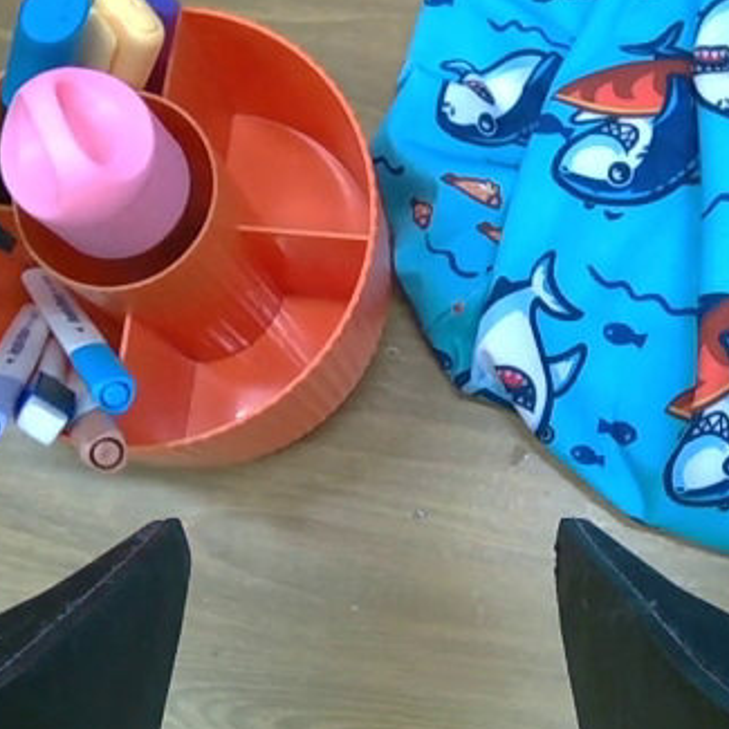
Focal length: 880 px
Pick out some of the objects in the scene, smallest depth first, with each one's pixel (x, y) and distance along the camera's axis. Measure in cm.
pink marker: [81, 151], 21.4 cm
marker pen: [97, 438], 23.6 cm
marker pen: [48, 407], 24.9 cm
marker pen: [97, 364], 26.3 cm

